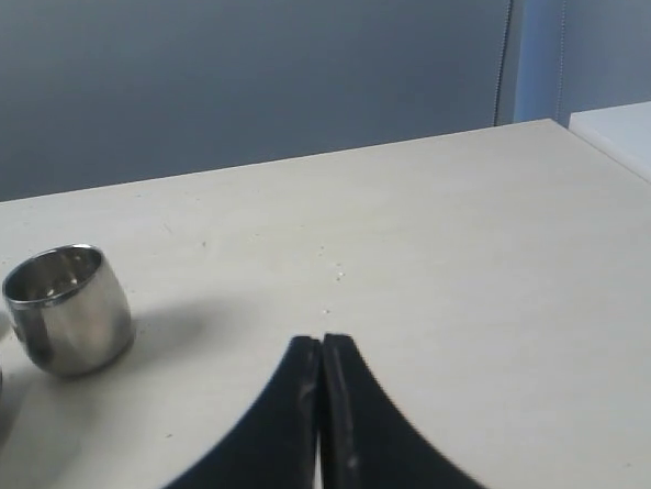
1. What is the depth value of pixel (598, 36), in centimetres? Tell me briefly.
Maybe 85.7 centimeters.
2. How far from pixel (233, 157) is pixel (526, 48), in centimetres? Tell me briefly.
Somewhere around 53.5 centimeters.
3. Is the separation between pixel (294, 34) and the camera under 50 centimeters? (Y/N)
N
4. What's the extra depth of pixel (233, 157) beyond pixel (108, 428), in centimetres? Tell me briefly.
57.9 centimeters more distance.
